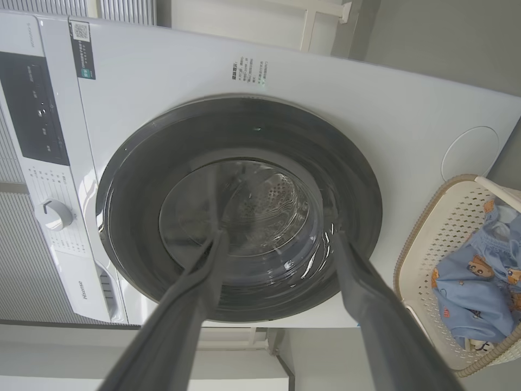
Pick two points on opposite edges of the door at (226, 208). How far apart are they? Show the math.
Physical size: about 43.4 cm
Edges: (100, 201), (381, 217)
Size in pixels = sqrt((381 - 100)^2 + (217 - 201)^2) = 281 px
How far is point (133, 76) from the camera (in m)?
0.345
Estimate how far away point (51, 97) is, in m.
0.349
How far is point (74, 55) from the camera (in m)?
0.326
